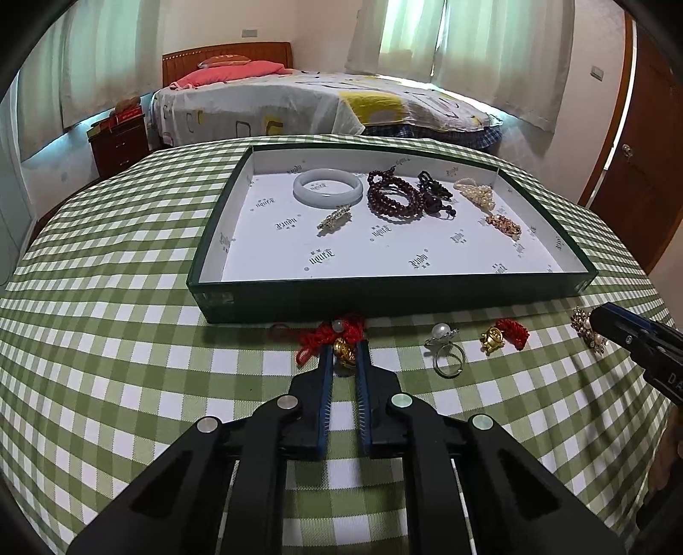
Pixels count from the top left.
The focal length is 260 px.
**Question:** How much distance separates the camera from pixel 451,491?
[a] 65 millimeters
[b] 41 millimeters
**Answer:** b

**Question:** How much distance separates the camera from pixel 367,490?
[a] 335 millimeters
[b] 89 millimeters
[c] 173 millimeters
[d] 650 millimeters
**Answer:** b

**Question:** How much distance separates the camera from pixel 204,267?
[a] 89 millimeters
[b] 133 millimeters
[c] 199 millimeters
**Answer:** b

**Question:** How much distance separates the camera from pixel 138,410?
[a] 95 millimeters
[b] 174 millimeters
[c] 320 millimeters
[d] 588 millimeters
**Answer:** a

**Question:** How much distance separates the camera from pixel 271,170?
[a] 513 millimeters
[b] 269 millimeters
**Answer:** b

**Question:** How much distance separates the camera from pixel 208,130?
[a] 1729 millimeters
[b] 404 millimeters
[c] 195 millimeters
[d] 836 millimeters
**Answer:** d

